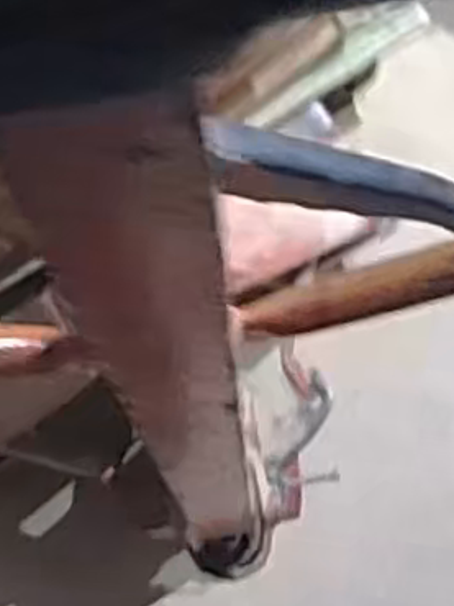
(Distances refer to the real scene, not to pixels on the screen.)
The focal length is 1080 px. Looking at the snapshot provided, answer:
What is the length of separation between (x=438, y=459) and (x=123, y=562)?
1.356 feet

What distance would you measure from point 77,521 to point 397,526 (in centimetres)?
40.4

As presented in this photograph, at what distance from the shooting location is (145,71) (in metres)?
0.214

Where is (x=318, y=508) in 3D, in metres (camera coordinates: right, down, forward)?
(0.114, 0.258, 1.353)

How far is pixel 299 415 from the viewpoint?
46.09 inches

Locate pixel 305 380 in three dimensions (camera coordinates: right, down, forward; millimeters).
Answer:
(84, 85, 1181)

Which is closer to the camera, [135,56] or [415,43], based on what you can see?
[135,56]

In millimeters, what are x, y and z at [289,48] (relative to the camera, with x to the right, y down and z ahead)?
(67, -284, 1261)

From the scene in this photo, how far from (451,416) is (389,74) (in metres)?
0.439

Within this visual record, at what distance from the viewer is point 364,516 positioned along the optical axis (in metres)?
1.355

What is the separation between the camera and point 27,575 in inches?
53.63

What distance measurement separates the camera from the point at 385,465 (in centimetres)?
135.0

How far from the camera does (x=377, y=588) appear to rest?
135.9 centimetres

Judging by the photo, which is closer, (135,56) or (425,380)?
(135,56)

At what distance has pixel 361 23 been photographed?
4.387 ft

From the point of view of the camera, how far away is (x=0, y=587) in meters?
1.358

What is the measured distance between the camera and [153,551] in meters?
1.353

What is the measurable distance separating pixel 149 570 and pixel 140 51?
1.210 metres

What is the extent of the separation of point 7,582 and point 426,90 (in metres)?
0.830

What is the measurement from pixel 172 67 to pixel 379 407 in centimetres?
116.0
